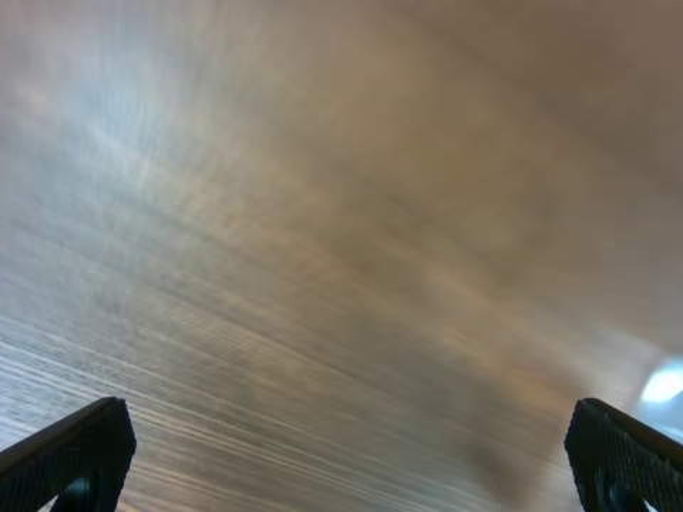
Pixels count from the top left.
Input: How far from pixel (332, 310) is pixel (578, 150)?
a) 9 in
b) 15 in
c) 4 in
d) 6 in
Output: d
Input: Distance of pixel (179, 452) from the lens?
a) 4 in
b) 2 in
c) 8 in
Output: c
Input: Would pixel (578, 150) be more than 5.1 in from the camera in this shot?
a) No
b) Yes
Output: b
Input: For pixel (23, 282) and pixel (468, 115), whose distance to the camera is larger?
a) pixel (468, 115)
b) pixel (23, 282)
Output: a
